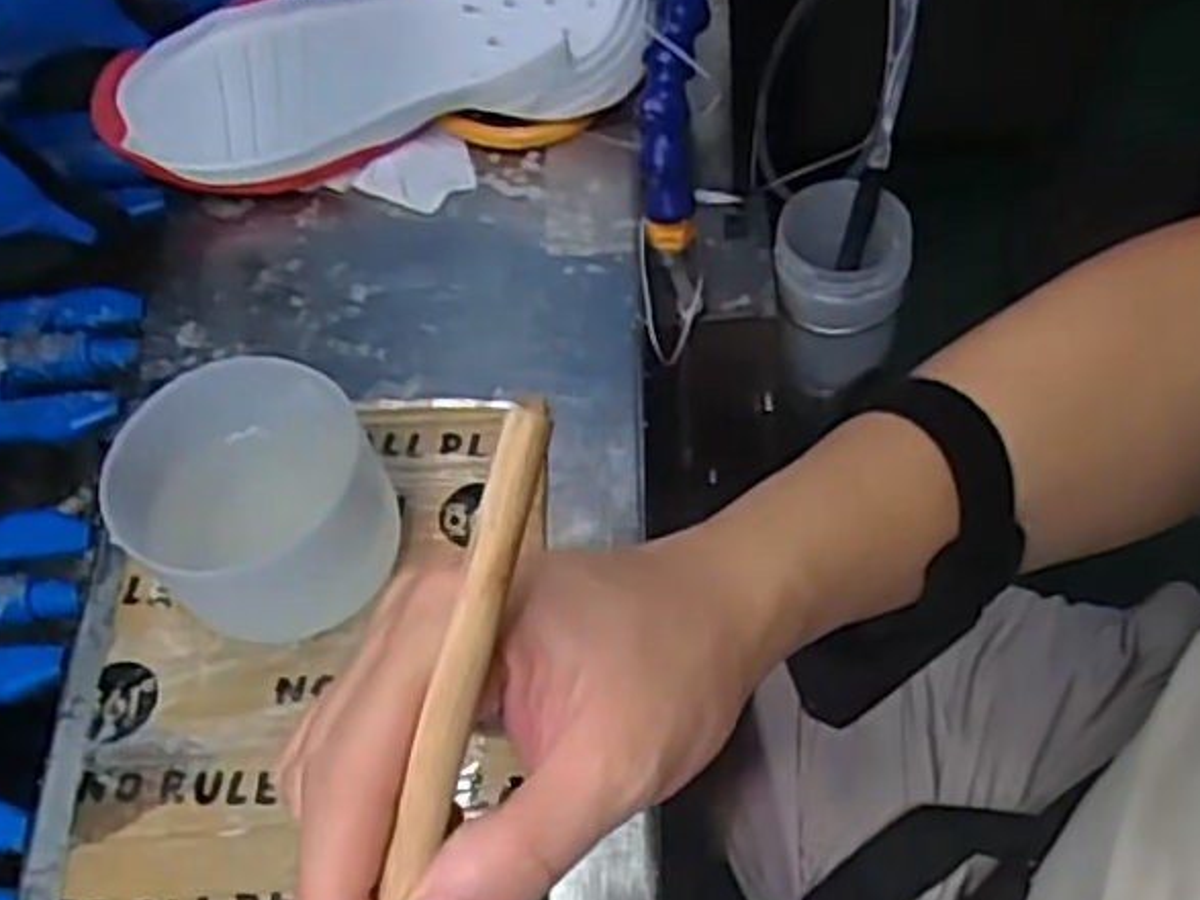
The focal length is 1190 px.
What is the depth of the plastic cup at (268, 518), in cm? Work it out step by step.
Endpoints: (99, 501), (398, 501)
Real size ≈ 11.6 cm
Size in pixels = 398 - 99 = 299 px
Depth = focal length × real size / size in pixels = 1190 × 11.6 / 299 = 46.2 cm
